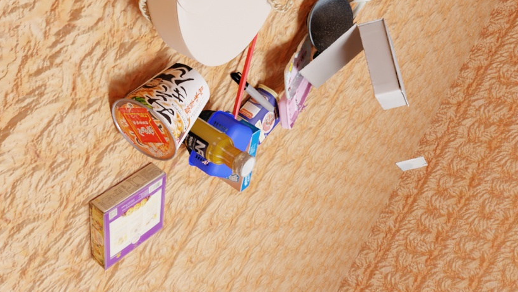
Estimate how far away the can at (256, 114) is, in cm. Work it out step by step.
Edges: (260, 84), (260, 143)
Actual size across the line of sight ≈ 13.0 cm
Size in the image = 143 − 84 = 59 px
Focal length ≈ 580 px
Depth = focal length × actual size / size in the image = 580 × 13.0 / 59 = 127.8 cm
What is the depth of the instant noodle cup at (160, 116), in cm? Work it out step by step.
Edges: (123, 137), (206, 82)
Actual size across the line of sight ≈ 15.8 cm
Size in the image = √((206 − 123)² + (137 − 82)²) = 100 px
Depth = focal length × actual size / size in the image = 580 × 15.8 / 100 = 91.6 cm
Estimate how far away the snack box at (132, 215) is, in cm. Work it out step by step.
Edges: (90, 241), (165, 186)
Actual size across the line of sight ≈ 16.6 cm
Size in the image = √((165 − 90)² + (241 − 186)²) = 93 px
Depth = focal length × actual size / size in the image = 580 × 16.6 / 93 = 103.5 cm
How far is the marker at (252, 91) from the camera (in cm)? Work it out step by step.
Edges: (232, 72), (274, 111)
Actual size across the line of sight ≈ 11.7 cm
Size in the image = √((274 − 232)² + (111 − 72)²) = 57 px
Depth = focal length × actual size / size in the image = 580 × 11.7 / 57 = 119.1 cm
